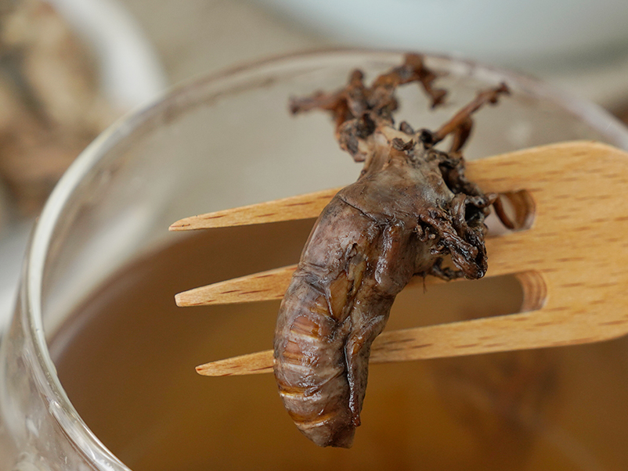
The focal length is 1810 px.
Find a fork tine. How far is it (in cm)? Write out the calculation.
Pixel: (313, 203)
Edges: (172, 228), (525, 161)
Size in the image = sqrt((525 - 172)^2 + (228 - 161)^2) = 359 px
Actual size: about 4.1 cm
Depth = focal length * actual size / size in the image = 1810 * 4.1 / 359 = 20.7 cm
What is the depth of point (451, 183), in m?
0.204
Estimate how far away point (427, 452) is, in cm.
23.4
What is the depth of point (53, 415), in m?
0.196
